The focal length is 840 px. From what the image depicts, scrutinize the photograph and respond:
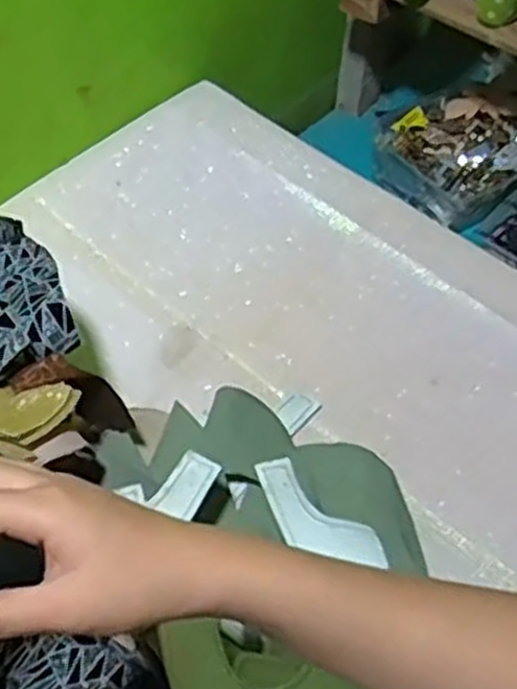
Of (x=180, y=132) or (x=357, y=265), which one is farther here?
(x=180, y=132)

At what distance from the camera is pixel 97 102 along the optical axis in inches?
31.61

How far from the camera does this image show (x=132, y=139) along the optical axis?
829 mm

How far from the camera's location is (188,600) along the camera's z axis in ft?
1.181

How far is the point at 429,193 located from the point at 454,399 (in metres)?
0.333

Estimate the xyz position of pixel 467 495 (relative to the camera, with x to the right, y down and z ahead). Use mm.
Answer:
(152, 109, 638)

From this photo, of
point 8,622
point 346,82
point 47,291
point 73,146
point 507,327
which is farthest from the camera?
point 346,82

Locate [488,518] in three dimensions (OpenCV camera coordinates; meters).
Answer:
(0.165, 0.124, 0.629)

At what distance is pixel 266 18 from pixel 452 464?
569 millimetres

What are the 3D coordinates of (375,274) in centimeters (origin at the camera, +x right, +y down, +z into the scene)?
(10.3, -6.3, 74.5)

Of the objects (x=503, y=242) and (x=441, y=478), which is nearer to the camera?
(x=441, y=478)

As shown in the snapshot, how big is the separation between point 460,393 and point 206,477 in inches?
9.14

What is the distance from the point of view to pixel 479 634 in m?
0.375

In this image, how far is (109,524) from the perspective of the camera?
0.358m

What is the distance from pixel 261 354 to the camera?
700mm

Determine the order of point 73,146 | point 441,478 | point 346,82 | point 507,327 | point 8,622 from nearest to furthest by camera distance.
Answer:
point 8,622, point 441,478, point 507,327, point 73,146, point 346,82

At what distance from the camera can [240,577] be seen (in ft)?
1.198

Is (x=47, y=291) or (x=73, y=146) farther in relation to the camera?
(x=73, y=146)

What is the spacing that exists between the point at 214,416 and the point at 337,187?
28.3 centimetres

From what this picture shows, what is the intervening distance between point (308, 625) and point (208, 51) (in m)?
0.700

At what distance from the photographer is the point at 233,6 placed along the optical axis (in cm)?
90.0

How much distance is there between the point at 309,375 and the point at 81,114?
347 mm

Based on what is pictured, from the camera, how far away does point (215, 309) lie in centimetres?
72.4
